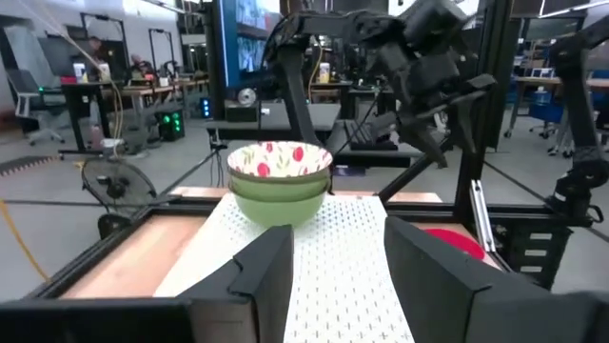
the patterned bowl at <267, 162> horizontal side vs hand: Left.
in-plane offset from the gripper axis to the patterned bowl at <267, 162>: Left 2 inches, down 3 inches.
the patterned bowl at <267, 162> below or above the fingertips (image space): Above.
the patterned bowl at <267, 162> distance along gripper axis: 11 inches.
